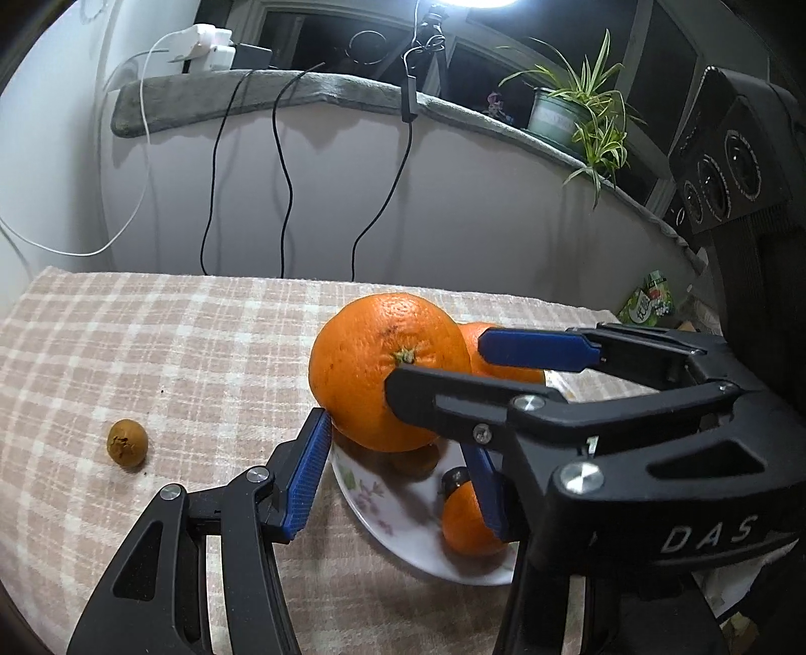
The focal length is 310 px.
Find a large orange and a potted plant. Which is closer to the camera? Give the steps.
Large orange: pixel (382, 330), depth: about 11.7 cm
Potted plant: pixel (572, 117), depth: about 38.0 cm
Depths: 11.7 < 38.0
Closer: large orange
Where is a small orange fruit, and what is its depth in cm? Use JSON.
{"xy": [466, 533], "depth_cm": 10.6}
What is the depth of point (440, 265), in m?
0.517
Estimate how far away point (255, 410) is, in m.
0.169
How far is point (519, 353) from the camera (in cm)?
13.7
